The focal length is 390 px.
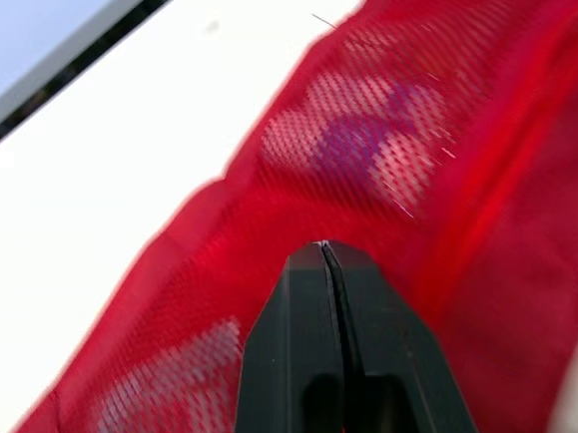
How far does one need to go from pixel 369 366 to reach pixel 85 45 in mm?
657

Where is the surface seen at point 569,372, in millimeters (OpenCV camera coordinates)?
(70, 39, 96)

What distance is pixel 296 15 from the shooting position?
285mm

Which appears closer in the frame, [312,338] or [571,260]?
[312,338]

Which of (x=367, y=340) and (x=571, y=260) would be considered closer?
(x=367, y=340)

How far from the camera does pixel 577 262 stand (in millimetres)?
111

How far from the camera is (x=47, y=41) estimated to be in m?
0.540

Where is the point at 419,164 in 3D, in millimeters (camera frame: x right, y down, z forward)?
(39, -16, 118)

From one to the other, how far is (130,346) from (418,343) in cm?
9.7

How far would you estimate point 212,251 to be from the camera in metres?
0.136

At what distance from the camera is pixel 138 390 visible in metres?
0.113

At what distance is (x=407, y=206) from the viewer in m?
0.114

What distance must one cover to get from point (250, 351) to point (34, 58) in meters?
0.641

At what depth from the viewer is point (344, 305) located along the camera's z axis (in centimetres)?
6.7

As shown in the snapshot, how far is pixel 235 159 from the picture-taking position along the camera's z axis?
0.167 meters

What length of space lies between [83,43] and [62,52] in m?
0.032

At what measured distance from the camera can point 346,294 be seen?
68mm

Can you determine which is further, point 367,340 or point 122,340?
point 122,340

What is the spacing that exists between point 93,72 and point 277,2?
24.3 centimetres

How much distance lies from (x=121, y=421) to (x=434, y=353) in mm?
94

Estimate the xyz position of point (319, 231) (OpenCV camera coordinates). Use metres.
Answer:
(0.010, 0.005, 0.126)
